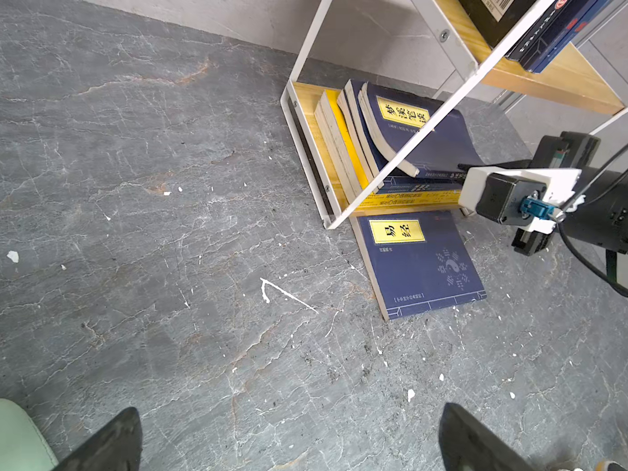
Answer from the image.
**Question:** In the picture, is moving to the blue book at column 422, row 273 from the centre a move towards or away from the left edge?
**Answer:** away from

**Question:** If this photo were flipped vertically, would the blue book appear on the right or left side of the gripper?
**Answer:** right

